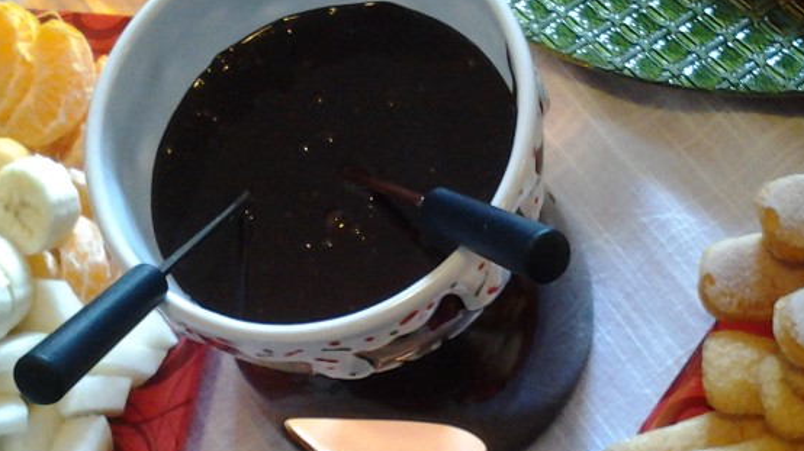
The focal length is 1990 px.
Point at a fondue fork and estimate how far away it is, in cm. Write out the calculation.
Location: (102, 321)
Endpoints: (22, 392), (248, 193)
Apparent size = sqrt((248 - 22)**2 + (392 - 193)**2) = 301 px
Actual size ~ 8.9 cm
Distance = focal length * actual size / apparent size = 1990 * 8.9 / 301 = 58.8 cm
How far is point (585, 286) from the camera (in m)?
0.735
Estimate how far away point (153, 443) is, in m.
0.733
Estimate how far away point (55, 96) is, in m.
0.766
